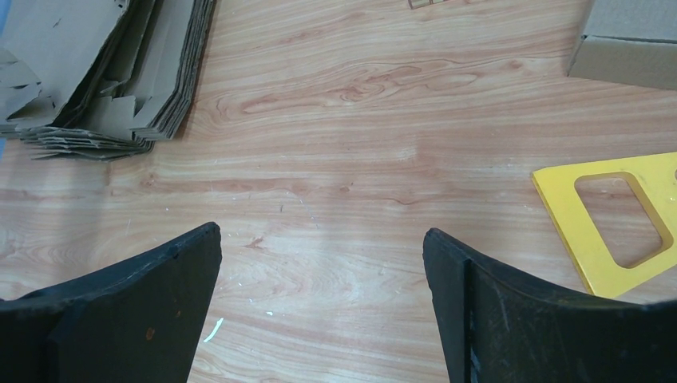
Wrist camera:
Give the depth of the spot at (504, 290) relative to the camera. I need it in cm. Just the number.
7.7
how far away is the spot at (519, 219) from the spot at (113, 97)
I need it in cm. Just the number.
51.1
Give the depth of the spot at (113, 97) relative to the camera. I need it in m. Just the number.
0.465
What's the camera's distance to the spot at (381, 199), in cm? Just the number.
31.2
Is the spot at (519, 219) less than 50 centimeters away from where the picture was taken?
Yes.
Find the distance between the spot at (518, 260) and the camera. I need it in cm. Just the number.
25.7
